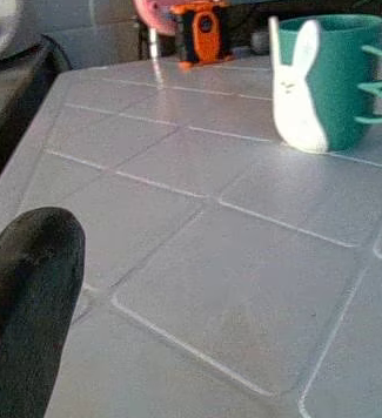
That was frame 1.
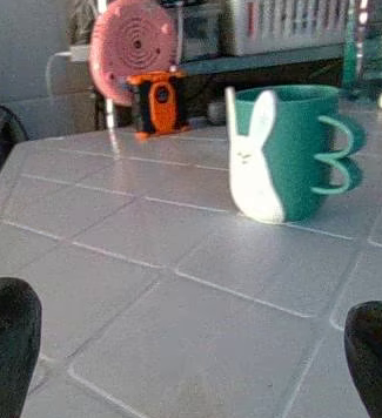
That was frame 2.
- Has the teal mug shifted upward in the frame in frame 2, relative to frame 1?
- no
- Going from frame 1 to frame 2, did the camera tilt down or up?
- up
